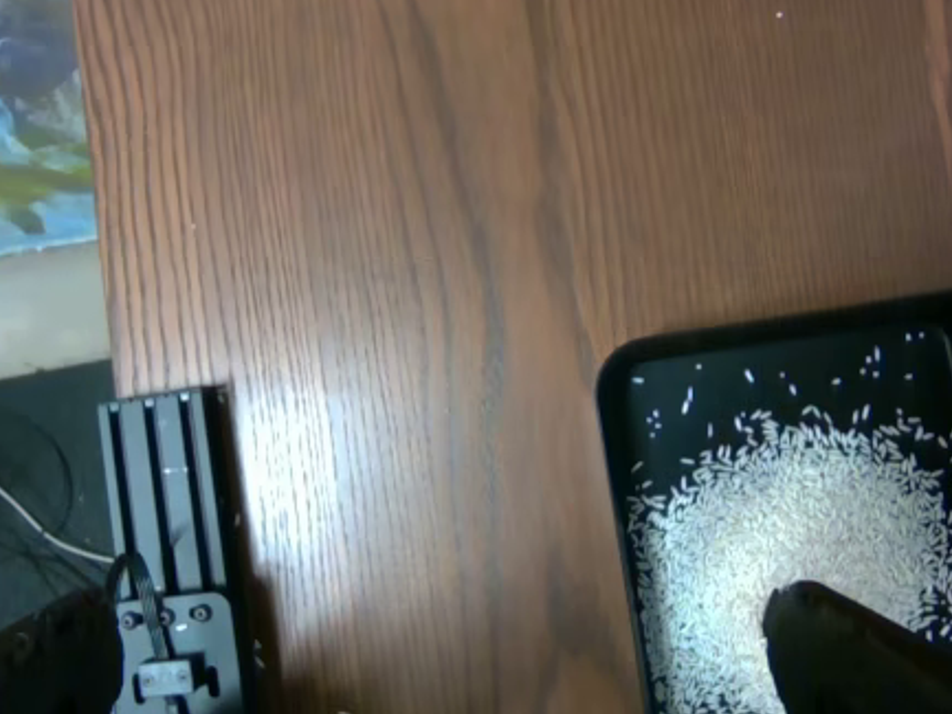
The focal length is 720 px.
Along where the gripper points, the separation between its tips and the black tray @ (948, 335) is 24.1 centimeters.
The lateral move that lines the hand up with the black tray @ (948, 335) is 24.3 centimeters right.
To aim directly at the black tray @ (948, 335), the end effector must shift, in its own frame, down.
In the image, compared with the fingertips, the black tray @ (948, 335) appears higher.
